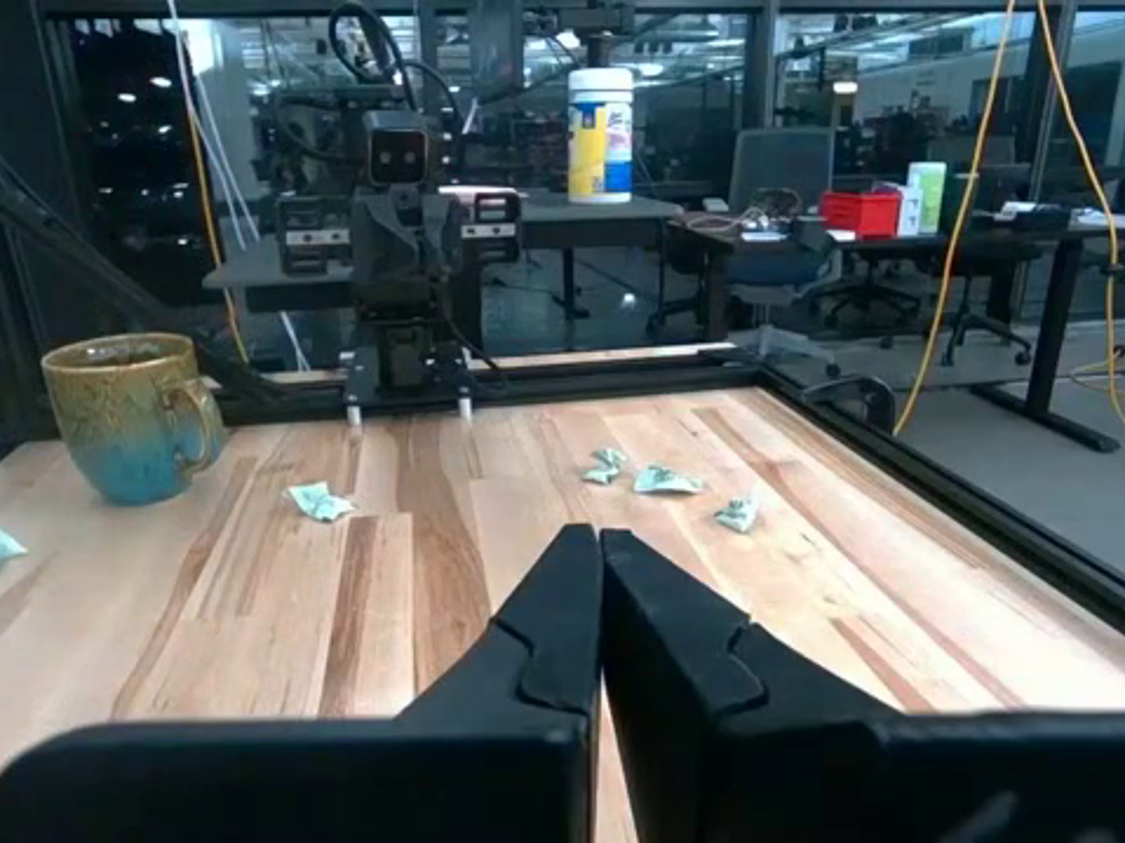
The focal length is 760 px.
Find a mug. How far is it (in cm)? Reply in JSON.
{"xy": [132, 400], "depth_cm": 52.3}
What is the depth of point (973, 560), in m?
0.462
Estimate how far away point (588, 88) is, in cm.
125.8
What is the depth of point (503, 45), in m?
1.428
